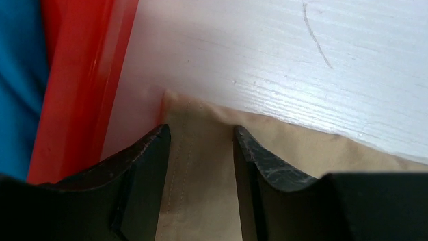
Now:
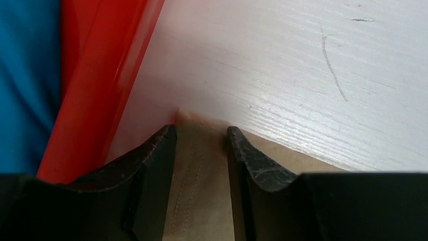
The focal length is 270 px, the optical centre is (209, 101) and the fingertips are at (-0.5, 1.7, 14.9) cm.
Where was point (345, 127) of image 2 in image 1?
[332, 95]
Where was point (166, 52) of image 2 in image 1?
[147, 33]
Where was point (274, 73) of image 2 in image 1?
[256, 46]
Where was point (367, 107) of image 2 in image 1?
[352, 73]
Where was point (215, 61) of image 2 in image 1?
[196, 39]
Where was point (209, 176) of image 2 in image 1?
[201, 154]
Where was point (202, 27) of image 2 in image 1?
[180, 5]
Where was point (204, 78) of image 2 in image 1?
[186, 57]
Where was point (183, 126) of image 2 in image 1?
[170, 106]
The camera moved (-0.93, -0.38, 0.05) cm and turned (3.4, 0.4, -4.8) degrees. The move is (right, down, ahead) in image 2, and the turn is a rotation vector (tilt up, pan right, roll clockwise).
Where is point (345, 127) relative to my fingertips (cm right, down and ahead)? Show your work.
In image 1: (332, 95)
Lens distortion: small
With the camera's turn undone = (332, 95) rotated by (-3.4, -0.4, 4.8) degrees = (329, 121)
Disparity in x = 329 - 345 = -16 px
Pixels from centre = 329 - 209 = 120 px
Depth = (focal length * move right - pixels from centre * move ahead) / disparity = (270 * (-0.93) - 120 * 0.05) / (-16) = (-251.1 - 6) / (-16) = -257.1 / (-16) = 16.1 cm
Right of the camera = (x - centre x) * depth / focal length = (345 - 209) * 16.1 / 270 = 8.1 cm
Down from the camera = (y - centre y) * depth / focal length = (127 - 101) * 16.1 / 270 = 1.6 cm
Offset = (right, down, depth) - fingertips = (8.1, 1.6, 16.1) - (-0.5, 1.7, 14.9) = (8.6, -0.1, 1.2) cm
Between the fingers? no
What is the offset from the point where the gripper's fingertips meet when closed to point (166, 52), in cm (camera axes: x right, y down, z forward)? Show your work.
In image 1: (147, 33)
Lens distortion: small
With the camera's turn undone = (147, 33) rotated by (-3.4, -0.4, 4.8) degrees = (151, 45)
Disparity in x = 151 - 166 = -15 px
Pixels from centre = 151 - 209 = -58 px
Depth = (focal length * move right - pixels from centre * move ahead) / disparity = (270 * (-0.93) - (-58) * 0.05) / (-15) = (-251.1 - (-2.9)) / (-15) = -248.2 / (-15) = 16.5 cm
Right of the camera = (x - centre x) * depth / focal length = (166 - 209) * 16.5 / 270 = -2.6 cm
Down from the camera = (y - centre y) * depth / focal length = (52 - 101) * 16.5 / 270 = -3.0 cm
Offset = (right, down, depth) - fingertips = (-2.6, -3.0, 16.5) - (-0.5, 1.7, 14.9) = (-2.1, -4.7, 1.6) cm
Between the fingers? no
